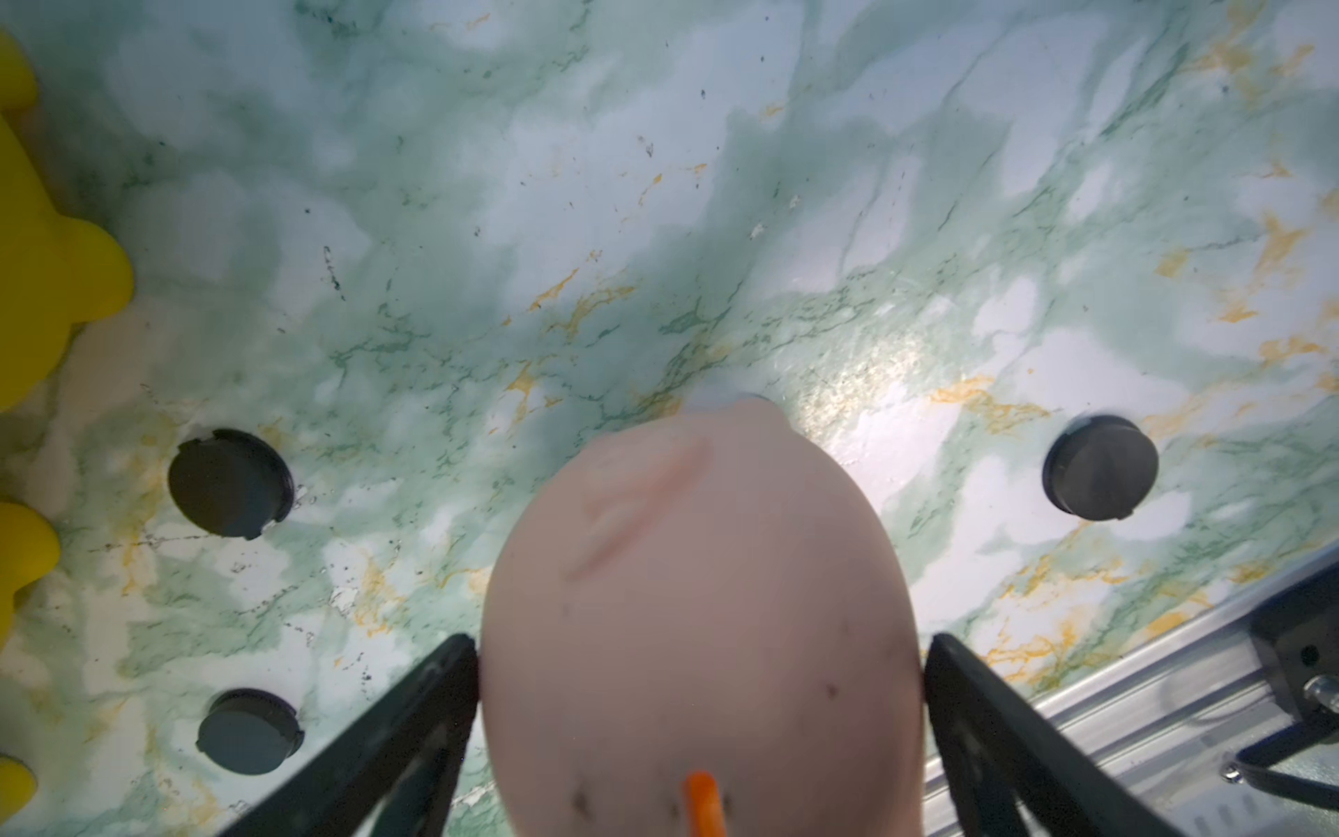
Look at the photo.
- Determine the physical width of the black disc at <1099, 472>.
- 3.9 cm
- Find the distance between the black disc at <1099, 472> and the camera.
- 15.9 cm
